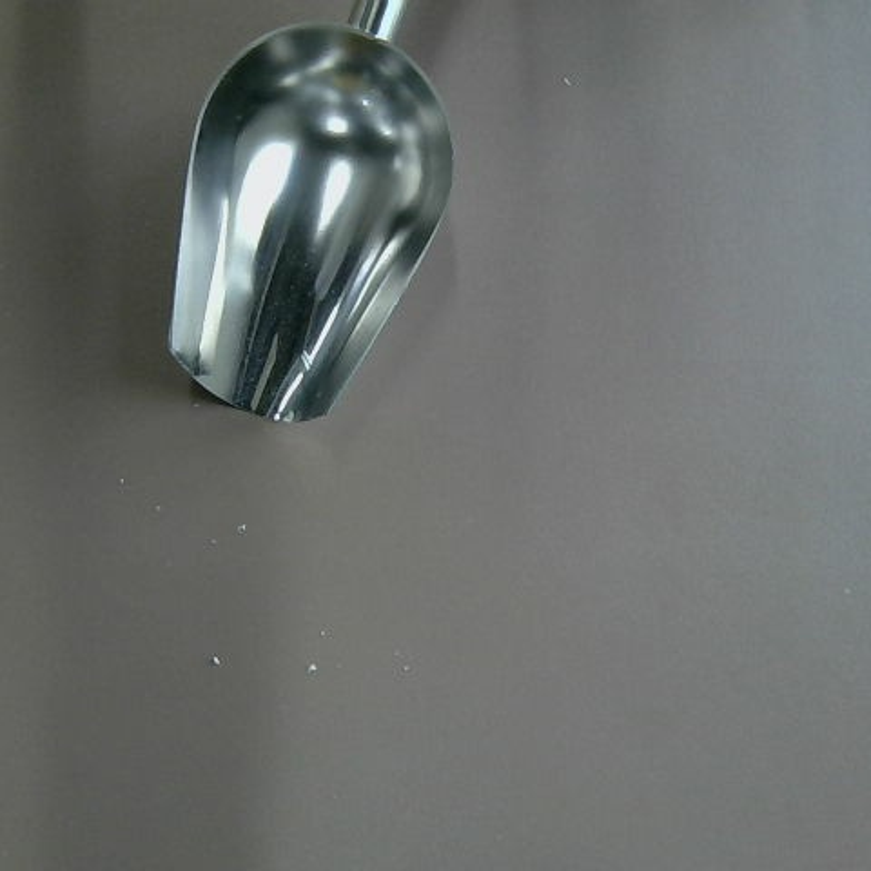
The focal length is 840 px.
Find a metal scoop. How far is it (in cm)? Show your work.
Location: (309, 236)
Opposite edges: (186, 193), (438, 222)
Apparent size = √((438 − 186)² + (222 − 193)²) = 254 px
Actual size ≈ 9.5 cm
Distance from the camera = focal length × actual size / apparent size = 840 × 9.5 / 254 = 31.4 cm
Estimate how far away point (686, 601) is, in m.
0.34
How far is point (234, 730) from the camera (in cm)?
34.3
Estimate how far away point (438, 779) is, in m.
0.34
